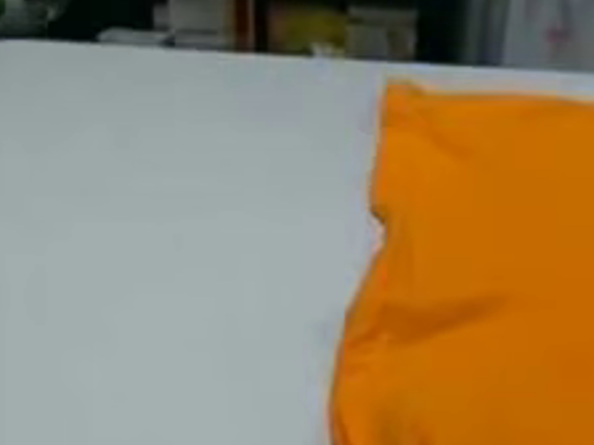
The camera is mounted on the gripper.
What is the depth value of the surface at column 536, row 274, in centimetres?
38.3 cm
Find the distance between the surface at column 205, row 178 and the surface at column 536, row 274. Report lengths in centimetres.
18.8 cm
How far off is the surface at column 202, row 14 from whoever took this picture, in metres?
1.882 m
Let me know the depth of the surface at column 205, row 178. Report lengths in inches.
18.8 in
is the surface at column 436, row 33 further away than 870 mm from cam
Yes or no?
yes
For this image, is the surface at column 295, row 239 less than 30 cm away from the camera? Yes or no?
no
